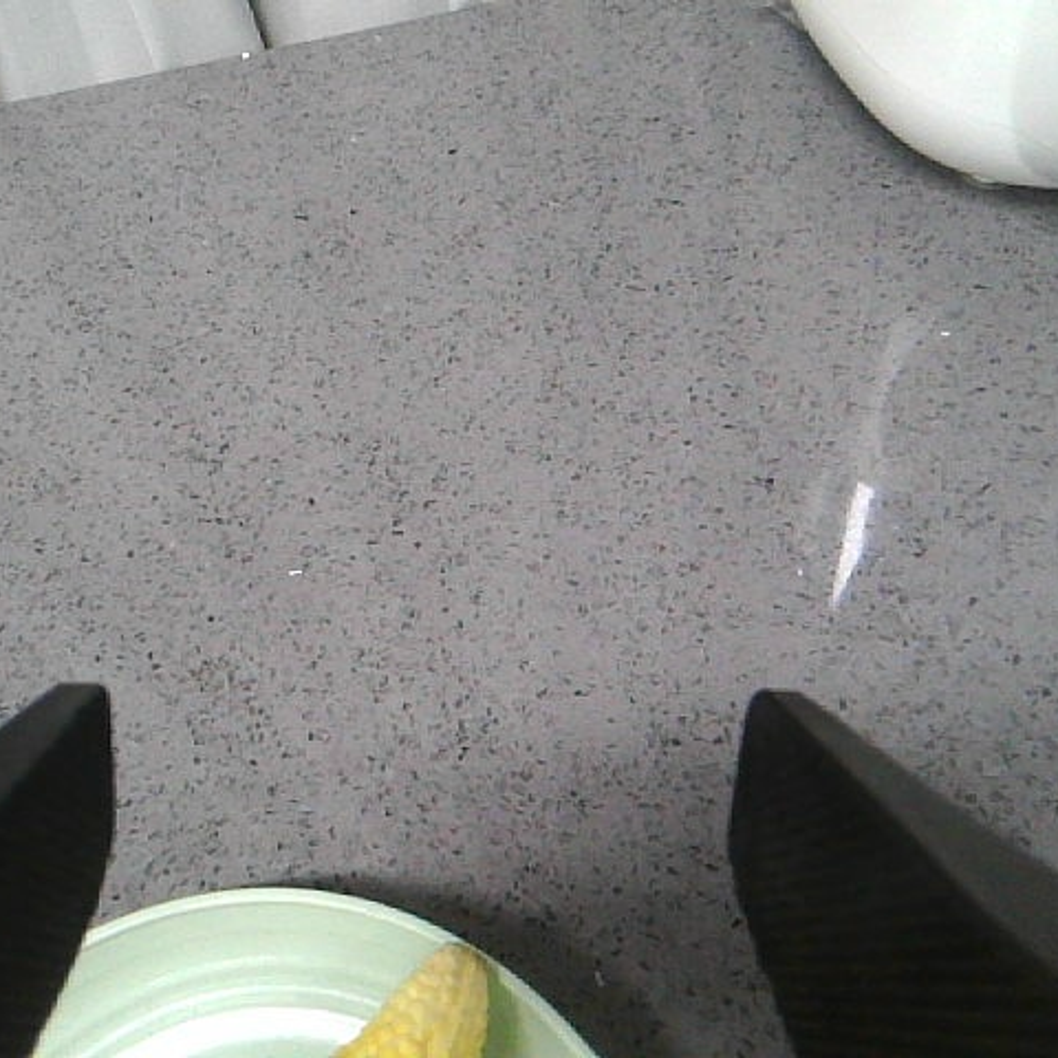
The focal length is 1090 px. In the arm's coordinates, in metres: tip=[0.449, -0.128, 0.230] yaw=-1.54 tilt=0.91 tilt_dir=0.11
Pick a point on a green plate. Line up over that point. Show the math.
Green plate: pixel (245, 970)
Going straight down, the gripper lands at: (482, 949)
Error right in the picture ≈ -0.054 m
Error up in the picture ≈ 0.000 m
Picture right, in the arm's axes = (cos(yaw), sin(yaw)) = (cos(-1.54), sin(-1.54)) = (0.031, -1.000)
Picture up, in the arm's axes = (-sin(yaw), cos(yaw)) = (1.000, 0.031)
Move = error right × picture right + error up × picture up = -0.054 × (0.031, -1.000) + 0.000 × (1.000, 0.031) = (-0.002, 0.054) m
Target = tip + move = (0.449, -0.128) + (-0.002, 0.054) = (0.447, -0.074) m
Length of the move = √((-0.002)² + 0.054²) = 0.054 m
Already lined up (within 0.02 m)? 0.054 ≥ 0.02, so no
